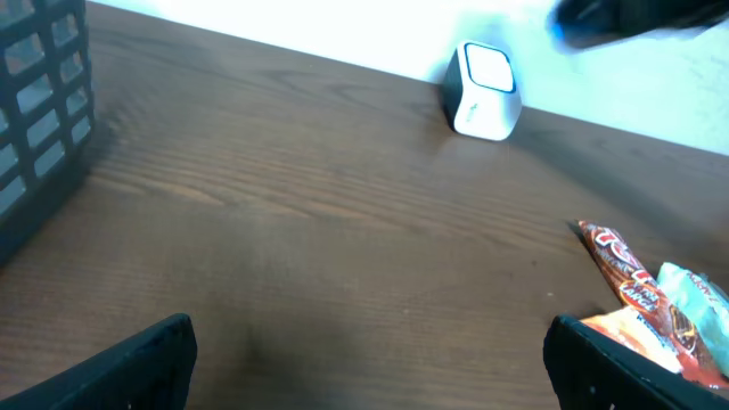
the surface at (601, 124) camera depth ... 69.2 centimeters
nearer to lens (the surface at (410, 111) / the surface at (145, 158)) ... The surface at (145, 158)
estimated depth of the surface at (527, 372) ... 26.6 centimeters
the surface at (324, 128) depth from viewpoint ... 42.8 centimeters
the surface at (57, 22)/the surface at (460, 107) farther from lens ... The surface at (460, 107)
the surface at (324, 128) → the surface at (527, 372) length ... 31.3 centimeters
